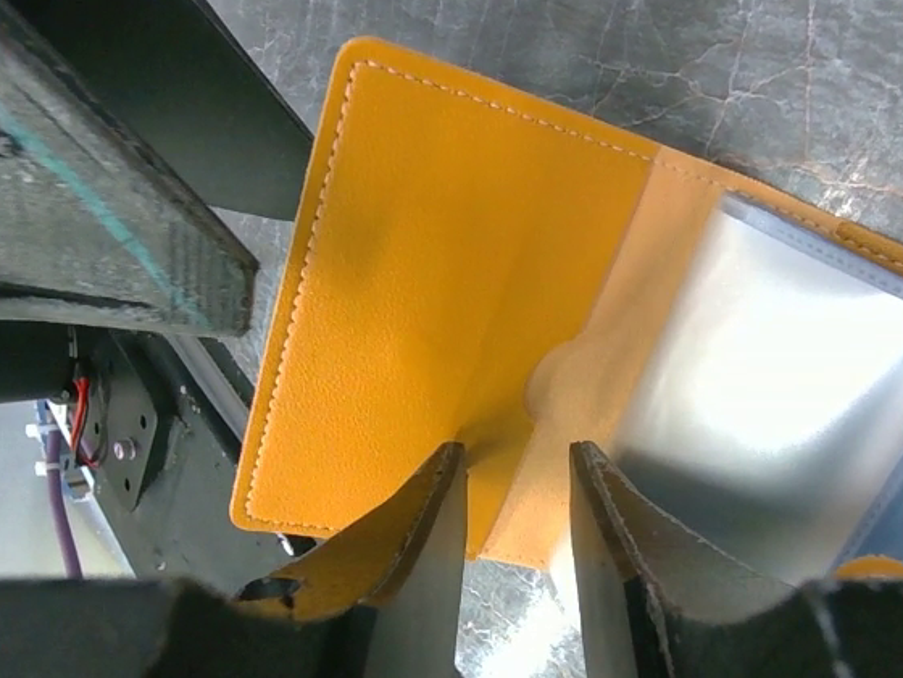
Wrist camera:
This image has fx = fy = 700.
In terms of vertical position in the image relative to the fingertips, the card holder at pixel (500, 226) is further up.
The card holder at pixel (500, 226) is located 5.0 centimeters from the end effector's fingertips.
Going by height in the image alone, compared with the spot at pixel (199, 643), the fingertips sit higher.
